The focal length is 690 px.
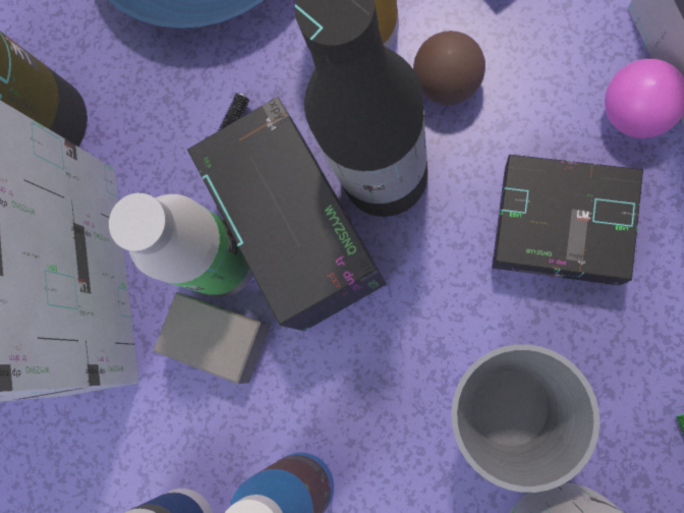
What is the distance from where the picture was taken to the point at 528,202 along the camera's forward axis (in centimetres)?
43.4

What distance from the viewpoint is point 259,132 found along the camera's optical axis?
16.52 inches

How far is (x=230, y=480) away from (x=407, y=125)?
0.893 feet

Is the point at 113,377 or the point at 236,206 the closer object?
the point at 236,206

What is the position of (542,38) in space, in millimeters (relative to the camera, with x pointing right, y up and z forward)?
(140, 153, 481)

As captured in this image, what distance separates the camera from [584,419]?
37.0 cm

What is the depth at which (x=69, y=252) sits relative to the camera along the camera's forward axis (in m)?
0.423

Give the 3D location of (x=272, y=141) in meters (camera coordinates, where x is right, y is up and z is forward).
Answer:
(-0.042, 0.069, 0.418)

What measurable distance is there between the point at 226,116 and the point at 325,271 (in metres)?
0.157

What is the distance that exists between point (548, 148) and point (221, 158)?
8.65 inches

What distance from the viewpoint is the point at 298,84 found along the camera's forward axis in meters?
0.501

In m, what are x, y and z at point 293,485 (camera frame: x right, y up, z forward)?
(-0.026, -0.122, 0.370)

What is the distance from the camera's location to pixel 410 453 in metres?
0.451

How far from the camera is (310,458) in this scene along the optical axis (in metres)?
0.445

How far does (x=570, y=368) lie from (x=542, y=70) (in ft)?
0.727

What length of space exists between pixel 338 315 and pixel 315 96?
0.188 meters

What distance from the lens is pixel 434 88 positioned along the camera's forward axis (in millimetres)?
449

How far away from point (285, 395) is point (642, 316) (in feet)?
0.789

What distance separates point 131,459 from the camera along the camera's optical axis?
47.7 centimetres
